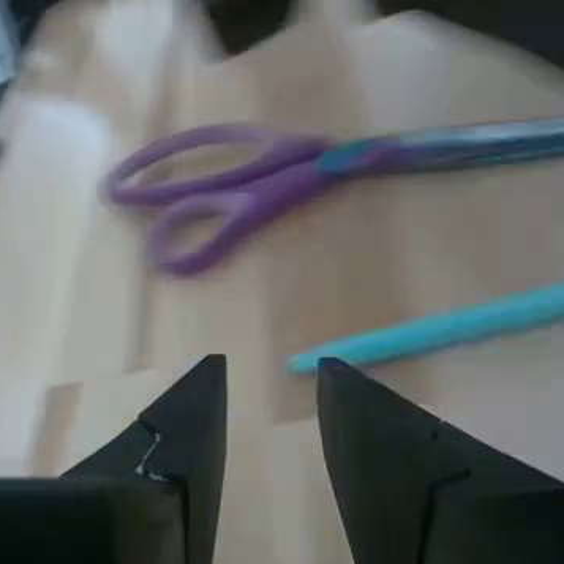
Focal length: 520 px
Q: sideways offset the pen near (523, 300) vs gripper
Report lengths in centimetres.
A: right: 7.1 centimetres
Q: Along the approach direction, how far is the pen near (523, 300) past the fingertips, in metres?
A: 0.033 metres
